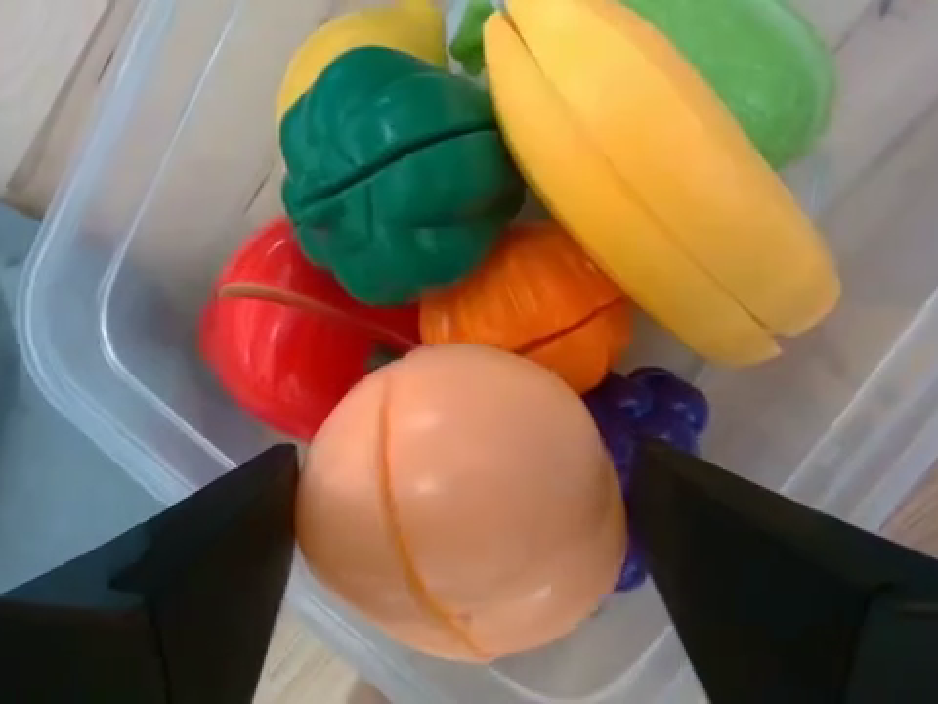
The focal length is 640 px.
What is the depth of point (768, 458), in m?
0.159
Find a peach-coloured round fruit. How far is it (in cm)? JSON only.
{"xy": [462, 509], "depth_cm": 8.7}
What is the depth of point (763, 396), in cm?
15.9
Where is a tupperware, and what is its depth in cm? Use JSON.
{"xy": [839, 419], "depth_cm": 15.4}
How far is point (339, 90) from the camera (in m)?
0.111
